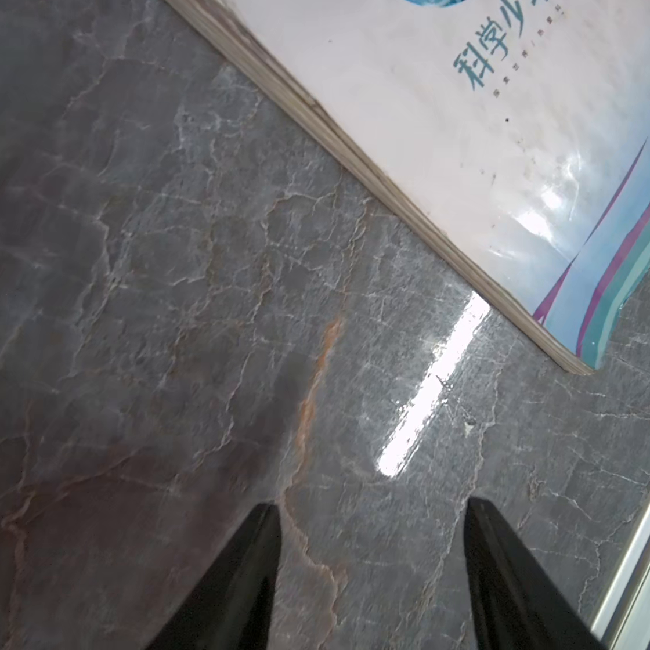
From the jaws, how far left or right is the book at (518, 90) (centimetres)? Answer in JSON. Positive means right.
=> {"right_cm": 7}
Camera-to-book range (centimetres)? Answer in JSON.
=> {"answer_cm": 19}
